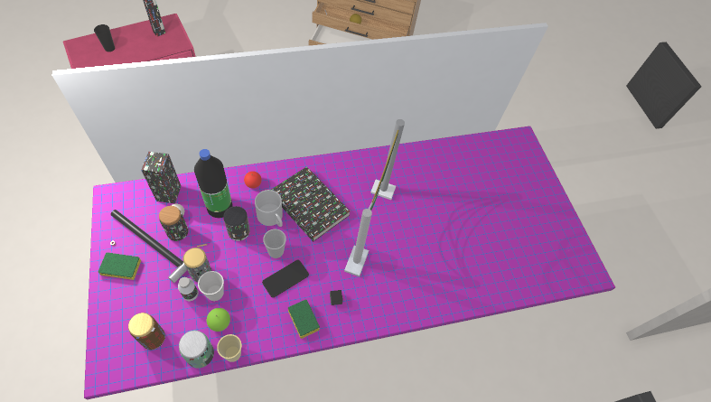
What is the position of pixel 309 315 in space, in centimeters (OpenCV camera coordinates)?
(-14.1, 34.7, 150.0)

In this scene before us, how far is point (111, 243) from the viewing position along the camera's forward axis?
5.229ft

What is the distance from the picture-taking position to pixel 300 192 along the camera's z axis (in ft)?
5.669

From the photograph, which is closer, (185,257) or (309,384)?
(185,257)

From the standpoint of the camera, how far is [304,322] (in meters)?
1.487

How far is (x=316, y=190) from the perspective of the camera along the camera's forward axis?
1.740m

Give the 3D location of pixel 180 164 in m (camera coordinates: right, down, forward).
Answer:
(-0.719, -0.148, 2.014)

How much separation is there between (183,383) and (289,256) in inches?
32.89

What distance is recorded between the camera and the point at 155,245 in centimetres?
158.1

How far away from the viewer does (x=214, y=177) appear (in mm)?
1485

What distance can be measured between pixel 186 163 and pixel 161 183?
1.446ft

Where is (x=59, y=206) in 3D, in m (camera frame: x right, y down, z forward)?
(-1.437, 0.026, 2.374)

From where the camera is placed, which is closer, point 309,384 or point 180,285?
point 180,285

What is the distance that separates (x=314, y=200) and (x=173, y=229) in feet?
1.545

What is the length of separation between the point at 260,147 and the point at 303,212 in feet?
1.602

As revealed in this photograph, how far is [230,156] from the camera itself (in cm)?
204.6

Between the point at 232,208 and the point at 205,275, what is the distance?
0.229 metres

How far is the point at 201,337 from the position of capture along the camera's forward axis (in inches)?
53.47

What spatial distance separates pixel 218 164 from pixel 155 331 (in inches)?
19.83

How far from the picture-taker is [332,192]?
1773 mm

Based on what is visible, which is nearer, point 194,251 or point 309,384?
point 194,251
